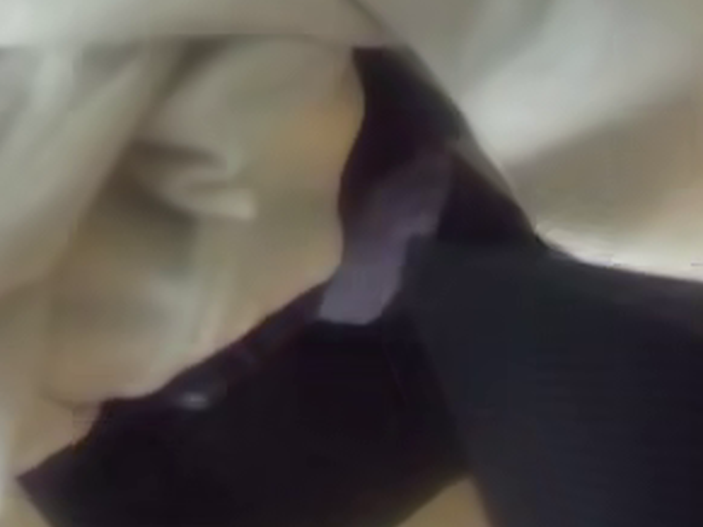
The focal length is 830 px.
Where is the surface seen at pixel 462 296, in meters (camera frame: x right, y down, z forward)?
(0.014, 0.004, 0.103)

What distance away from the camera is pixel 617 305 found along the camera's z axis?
7.4cm

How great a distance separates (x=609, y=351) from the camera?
7.5cm

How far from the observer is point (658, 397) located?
6.9 cm

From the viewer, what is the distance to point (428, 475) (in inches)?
9.25

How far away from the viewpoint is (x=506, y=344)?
3.71 inches

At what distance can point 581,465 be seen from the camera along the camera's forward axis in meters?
0.081

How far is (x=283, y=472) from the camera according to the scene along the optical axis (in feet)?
0.700

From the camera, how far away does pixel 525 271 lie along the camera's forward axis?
90 mm

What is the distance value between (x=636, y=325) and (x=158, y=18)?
0.218 ft

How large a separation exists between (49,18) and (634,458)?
8.5 centimetres

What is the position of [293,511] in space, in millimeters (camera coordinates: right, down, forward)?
(-13, 67, 218)

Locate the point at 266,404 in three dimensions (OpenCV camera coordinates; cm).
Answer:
(-2.0, 3.6, 20.7)

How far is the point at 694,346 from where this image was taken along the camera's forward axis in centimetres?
6.4
